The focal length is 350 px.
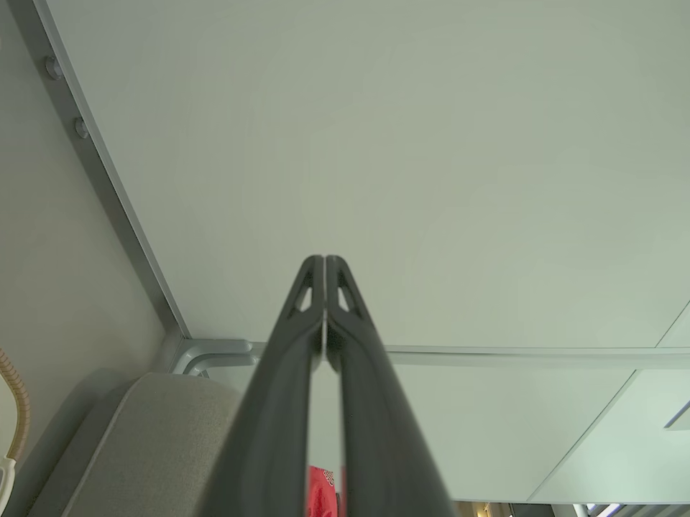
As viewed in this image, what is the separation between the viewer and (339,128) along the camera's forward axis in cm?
54.0

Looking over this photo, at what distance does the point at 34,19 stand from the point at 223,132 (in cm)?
35.5

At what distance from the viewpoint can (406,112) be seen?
52.2 centimetres

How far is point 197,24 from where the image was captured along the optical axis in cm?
44.9

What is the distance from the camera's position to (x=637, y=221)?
0.622 m

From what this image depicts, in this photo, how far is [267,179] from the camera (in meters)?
0.596

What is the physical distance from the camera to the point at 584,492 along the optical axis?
1.308 meters

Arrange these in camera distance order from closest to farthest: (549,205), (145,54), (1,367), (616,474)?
(1,367), (145,54), (549,205), (616,474)

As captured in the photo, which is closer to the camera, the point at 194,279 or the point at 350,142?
the point at 350,142

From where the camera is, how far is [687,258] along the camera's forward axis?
0.670 meters

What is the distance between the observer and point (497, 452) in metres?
1.135

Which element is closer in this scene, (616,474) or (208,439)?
(208,439)

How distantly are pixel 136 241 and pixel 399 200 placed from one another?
59.7cm

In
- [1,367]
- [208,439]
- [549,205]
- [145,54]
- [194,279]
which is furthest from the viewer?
[194,279]

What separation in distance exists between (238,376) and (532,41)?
0.929m

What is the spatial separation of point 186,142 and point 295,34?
0.244m

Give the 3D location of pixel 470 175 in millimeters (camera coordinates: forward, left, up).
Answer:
(584, -203, 136)

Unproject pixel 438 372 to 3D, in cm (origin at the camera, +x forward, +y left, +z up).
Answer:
(89.5, -22.9, -28.1)

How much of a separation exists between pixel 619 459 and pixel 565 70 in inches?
48.71

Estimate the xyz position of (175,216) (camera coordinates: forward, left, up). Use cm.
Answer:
(64.3, 32.5, 8.1)

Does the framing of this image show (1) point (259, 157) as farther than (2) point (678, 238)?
No

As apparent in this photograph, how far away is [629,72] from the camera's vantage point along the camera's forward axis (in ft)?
1.570

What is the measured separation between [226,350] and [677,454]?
1.380 meters
